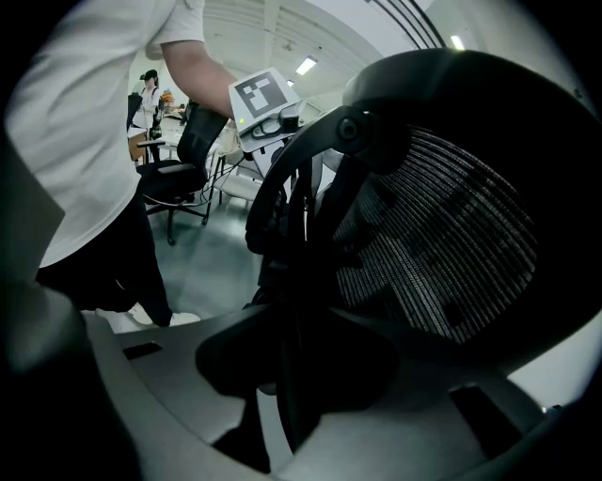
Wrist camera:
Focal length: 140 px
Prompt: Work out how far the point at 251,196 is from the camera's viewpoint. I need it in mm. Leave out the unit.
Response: 1108

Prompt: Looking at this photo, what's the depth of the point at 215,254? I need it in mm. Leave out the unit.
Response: 1051

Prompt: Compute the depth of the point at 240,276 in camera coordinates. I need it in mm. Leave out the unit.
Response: 1036

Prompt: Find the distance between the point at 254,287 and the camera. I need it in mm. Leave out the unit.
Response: 1038

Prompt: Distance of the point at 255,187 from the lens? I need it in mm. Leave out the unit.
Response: 1241

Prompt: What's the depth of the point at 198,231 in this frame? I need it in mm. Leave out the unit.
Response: 1098

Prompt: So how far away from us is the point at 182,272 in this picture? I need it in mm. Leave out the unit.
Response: 817

